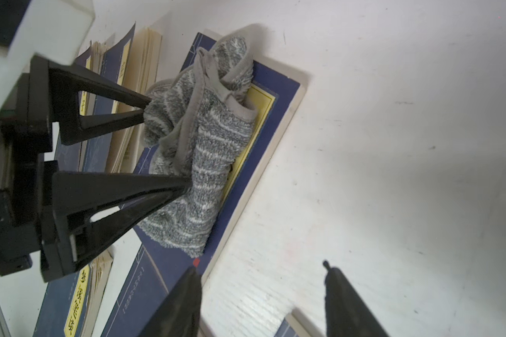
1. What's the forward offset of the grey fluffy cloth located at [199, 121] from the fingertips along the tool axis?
11.4 centimeters
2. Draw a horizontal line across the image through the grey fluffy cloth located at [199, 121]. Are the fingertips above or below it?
Below
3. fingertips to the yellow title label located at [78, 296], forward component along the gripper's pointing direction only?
12.6 centimeters
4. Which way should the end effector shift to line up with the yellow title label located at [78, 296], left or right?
Left
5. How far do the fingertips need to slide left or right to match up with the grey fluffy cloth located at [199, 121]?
4.1 centimeters left
